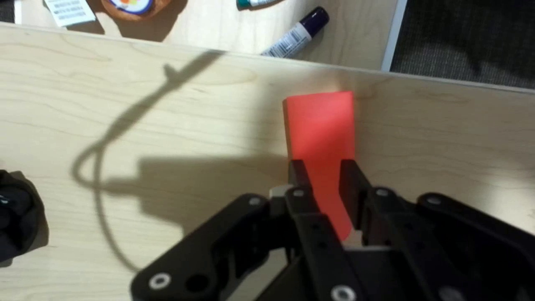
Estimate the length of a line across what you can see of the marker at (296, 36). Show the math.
Actual size ≈ 1.9 cm
Endpoints: (290, 29), (305, 46)
Size in the image = √((305 - 290)² + (46 - 29)²) = 23 px
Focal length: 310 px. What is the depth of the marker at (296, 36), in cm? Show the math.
Depth = focal length × actual size / size in the image = 310 × 1.9 / 23 = 25.6 cm
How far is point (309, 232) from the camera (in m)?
0.095
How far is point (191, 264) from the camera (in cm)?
8.7
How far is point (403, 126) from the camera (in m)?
0.212
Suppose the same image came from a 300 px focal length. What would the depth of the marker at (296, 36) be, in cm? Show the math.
Depth = focal length × actual size / size in the image = 300 × 1.9 / 23 = 24.8 cm
